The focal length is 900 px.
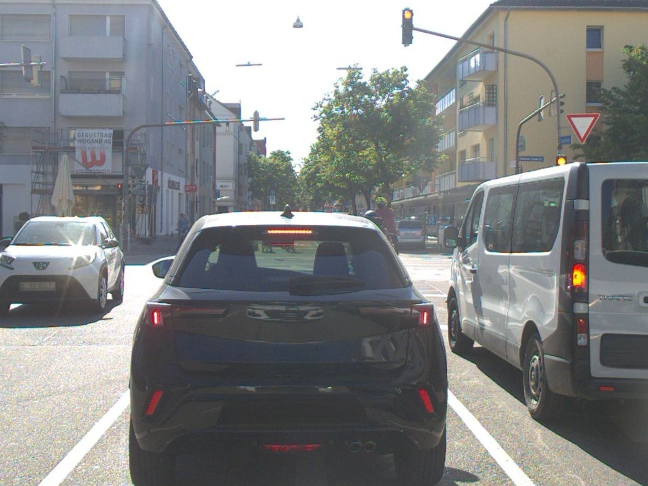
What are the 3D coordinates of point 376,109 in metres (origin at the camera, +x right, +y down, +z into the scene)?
(3.11, -7.53, 52.73)

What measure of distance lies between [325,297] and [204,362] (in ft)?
2.30

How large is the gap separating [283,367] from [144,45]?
145 feet

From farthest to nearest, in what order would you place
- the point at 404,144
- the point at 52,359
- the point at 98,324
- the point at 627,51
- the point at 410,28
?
1. the point at 404,144
2. the point at 627,51
3. the point at 410,28
4. the point at 98,324
5. the point at 52,359

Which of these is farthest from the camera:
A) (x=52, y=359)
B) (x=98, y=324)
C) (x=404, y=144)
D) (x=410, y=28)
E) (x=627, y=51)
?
(x=404, y=144)

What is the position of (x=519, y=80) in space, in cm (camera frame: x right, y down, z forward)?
(1032, -820, 4717)

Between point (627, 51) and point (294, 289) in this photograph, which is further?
point (627, 51)

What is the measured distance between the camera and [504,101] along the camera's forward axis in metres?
47.2

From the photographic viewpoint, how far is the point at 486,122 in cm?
4759

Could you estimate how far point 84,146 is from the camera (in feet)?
145

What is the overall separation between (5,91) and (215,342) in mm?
45660

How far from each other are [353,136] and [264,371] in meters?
50.7

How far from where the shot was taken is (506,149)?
4719 centimetres

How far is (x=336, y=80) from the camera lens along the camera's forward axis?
57.6 metres

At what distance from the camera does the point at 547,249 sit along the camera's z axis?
678 centimetres

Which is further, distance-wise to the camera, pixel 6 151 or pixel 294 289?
pixel 6 151

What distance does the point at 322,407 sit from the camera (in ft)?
14.8

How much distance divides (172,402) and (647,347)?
140 inches

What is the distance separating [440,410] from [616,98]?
135 ft

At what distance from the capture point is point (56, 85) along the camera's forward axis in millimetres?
46287

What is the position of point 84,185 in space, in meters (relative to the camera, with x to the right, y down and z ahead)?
(-12.54, -2.86, 46.64)

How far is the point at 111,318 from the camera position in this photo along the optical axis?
13.5 meters

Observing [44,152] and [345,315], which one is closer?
[345,315]
